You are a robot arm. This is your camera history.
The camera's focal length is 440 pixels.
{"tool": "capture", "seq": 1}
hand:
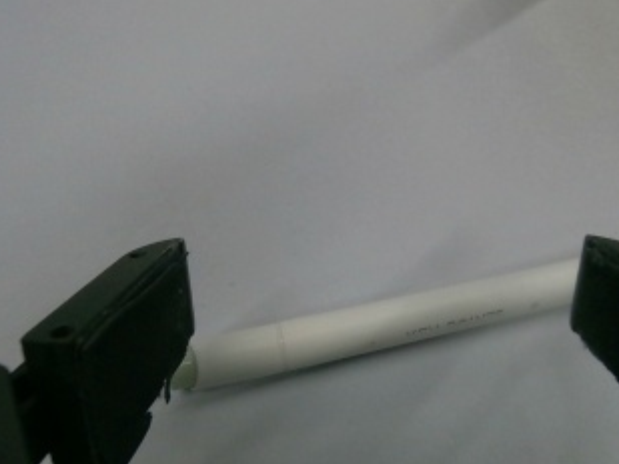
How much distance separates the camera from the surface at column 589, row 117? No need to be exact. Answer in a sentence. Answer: The surface at column 589, row 117 has a depth from the camera of 163 millimeters.
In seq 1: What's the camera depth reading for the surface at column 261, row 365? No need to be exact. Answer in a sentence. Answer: From where the picture was taken, the surface at column 261, row 365 is about 111 millimeters away.
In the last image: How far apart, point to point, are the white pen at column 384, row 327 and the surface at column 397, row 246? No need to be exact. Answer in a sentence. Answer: The straight-line distance between the white pen at column 384, row 327 and the surface at column 397, row 246 is 31 millimeters.
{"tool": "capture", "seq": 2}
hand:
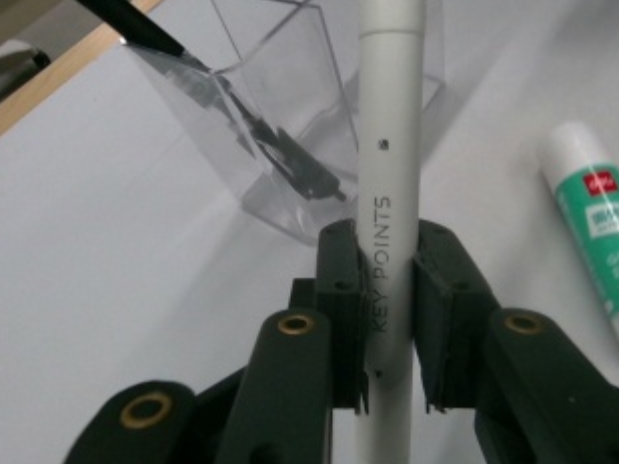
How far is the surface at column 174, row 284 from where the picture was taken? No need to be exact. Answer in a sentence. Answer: Looking through the camera, the surface at column 174, row 284 is about 221 millimeters away.
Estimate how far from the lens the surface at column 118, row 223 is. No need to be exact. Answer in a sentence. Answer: From the viewpoint of this photo, the surface at column 118, row 223 is 257 millimeters away.
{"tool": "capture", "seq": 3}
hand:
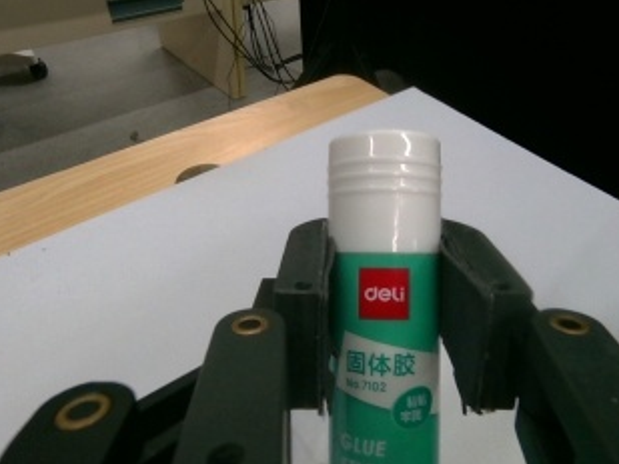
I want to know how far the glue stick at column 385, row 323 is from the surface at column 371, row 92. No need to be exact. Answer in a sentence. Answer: The Euclidean distance from the glue stick at column 385, row 323 to the surface at column 371, row 92 measures 470 millimeters.
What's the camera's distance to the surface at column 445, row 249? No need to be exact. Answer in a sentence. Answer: Relative to the camera, the surface at column 445, row 249 sits at a depth of 82 millimeters.
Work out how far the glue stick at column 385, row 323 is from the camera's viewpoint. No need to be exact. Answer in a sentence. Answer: In camera coordinates, the glue stick at column 385, row 323 has a depth of 76 millimeters.
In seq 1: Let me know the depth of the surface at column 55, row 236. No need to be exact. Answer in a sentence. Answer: The distance from the camera to the surface at column 55, row 236 comes out to 140 millimeters.
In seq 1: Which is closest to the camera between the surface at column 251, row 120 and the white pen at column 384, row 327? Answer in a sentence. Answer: Comparing how far the surface at column 251, row 120 and the white pen at column 384, row 327 are from the camera, the nearer is the white pen at column 384, row 327.
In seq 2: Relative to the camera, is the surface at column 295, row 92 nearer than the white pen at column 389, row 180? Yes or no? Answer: No
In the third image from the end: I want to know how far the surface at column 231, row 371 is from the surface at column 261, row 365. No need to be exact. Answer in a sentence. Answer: The surface at column 231, row 371 and the surface at column 261, row 365 are 8 millimeters apart.
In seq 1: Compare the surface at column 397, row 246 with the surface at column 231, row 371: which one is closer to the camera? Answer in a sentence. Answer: Of the two, the surface at column 397, row 246 and the surface at column 231, row 371, the one nearest the camera is the surface at column 231, row 371.
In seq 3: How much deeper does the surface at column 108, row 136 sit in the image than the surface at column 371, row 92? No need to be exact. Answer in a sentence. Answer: With the surface at column 371, row 92 set to zero depth, the surface at column 108, row 136 sits at 926 millimeters.
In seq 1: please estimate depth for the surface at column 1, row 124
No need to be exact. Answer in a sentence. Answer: The distance between the lens and the surface at column 1, row 124 is 163 millimeters.
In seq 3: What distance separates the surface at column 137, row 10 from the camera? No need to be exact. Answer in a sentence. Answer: From the lens, the surface at column 137, row 10 is about 1300 millimeters away.
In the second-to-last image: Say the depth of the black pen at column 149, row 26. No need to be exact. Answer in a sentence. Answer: The scene depth at the black pen at column 149, row 26 is 154 millimeters.
